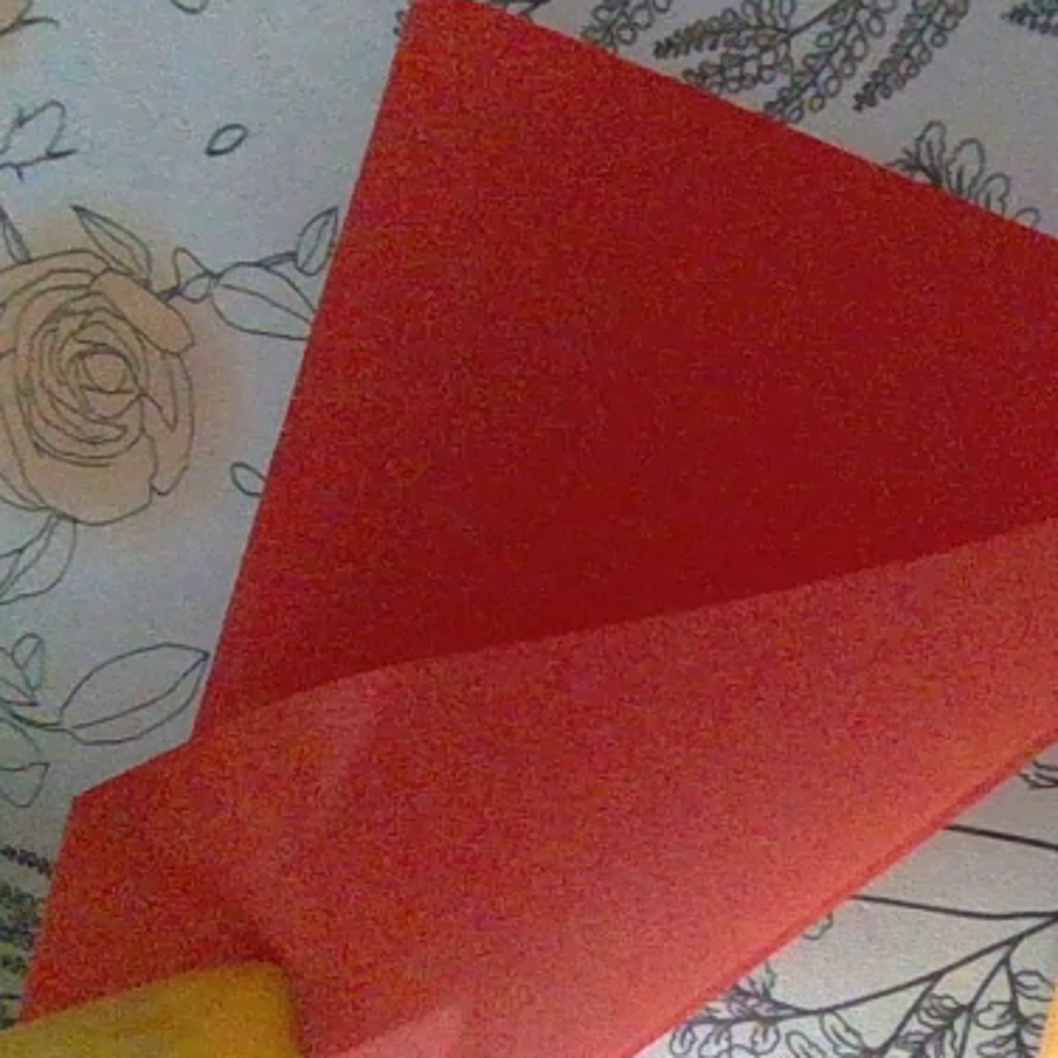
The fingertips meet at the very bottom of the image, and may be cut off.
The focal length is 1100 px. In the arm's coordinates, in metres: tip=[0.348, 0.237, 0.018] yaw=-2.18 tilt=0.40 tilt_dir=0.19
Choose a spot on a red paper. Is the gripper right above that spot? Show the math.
Red paper: pixel (735, 488)
Spot straight below the gripper: (686, 1011)
Gap right in the picture ≈ 0.004 m
Gap up in the picture ≈ 0.044 m
Picture right, in the arm's axes = (cos(yaw), sin(yaw)) = (cos(-2.18), sin(-2.18)) = (-0.572, -0.820)
Picture up, in the arm's axes = (-sin(yaw), cos(yaw)) = (0.820, -0.572)
Move = gap right × picture right + gap up × picture up = 0.004 × (-0.572, -0.820) + 0.044 × (0.820, -0.572) = (0.034, -0.028) m
Target = tip + move = (0.348, 0.237) + (0.034, -0.028) = (0.382, 0.209) m
Distance to move = √(0.034² + (-0.028)²) = 0.044 m
Lined up (within 0.02 m)? 0.044 ≥ 0.02, so no
